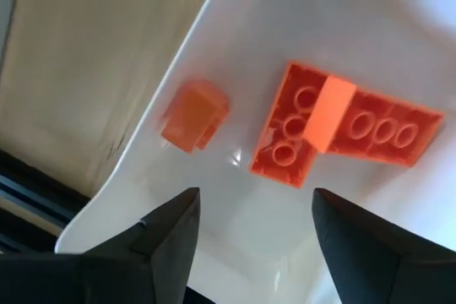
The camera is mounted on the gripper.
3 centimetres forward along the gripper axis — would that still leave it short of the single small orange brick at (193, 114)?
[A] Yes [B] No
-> [A]
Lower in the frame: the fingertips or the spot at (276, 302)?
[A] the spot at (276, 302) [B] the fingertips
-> [A]
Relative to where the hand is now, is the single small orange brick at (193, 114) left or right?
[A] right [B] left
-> [B]
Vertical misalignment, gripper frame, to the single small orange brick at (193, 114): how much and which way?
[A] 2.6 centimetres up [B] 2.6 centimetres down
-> [A]
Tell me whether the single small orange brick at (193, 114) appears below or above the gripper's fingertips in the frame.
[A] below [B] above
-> [B]
